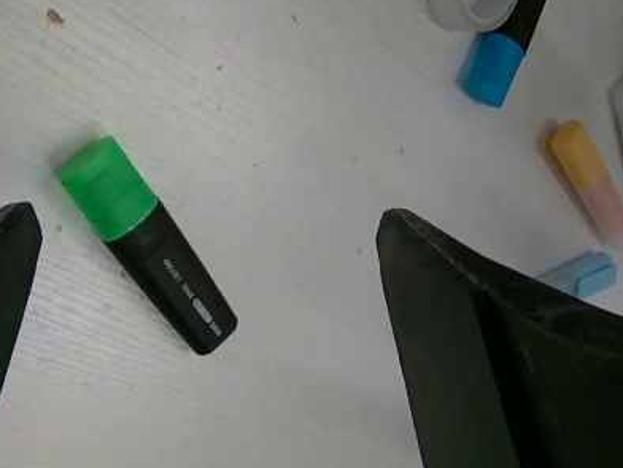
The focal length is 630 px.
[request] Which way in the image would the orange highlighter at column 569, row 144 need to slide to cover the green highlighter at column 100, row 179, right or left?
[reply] left
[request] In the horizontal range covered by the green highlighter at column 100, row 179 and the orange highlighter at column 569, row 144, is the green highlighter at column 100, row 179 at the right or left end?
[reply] left
